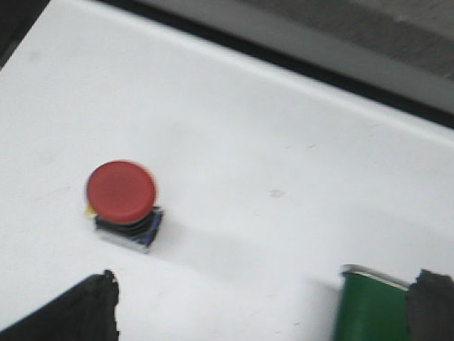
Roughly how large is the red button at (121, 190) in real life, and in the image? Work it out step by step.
Actual size ≈ 3.7 cm
Edges: (121, 161), (121, 223)
Size in the image = 223 − 161 = 62 px
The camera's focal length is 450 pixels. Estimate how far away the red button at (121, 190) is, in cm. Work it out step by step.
Depth = focal length × actual size ÷ size in the image = 450 × 3.7 ÷ 62 = 26.9 cm
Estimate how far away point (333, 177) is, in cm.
36.2
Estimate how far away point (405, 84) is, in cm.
37.9
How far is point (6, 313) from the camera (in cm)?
28.6
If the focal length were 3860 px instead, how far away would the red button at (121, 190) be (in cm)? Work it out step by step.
Depth = focal length × actual size ÷ size in the image = 3860 × 3.7 ÷ 62 = 230.4 cm
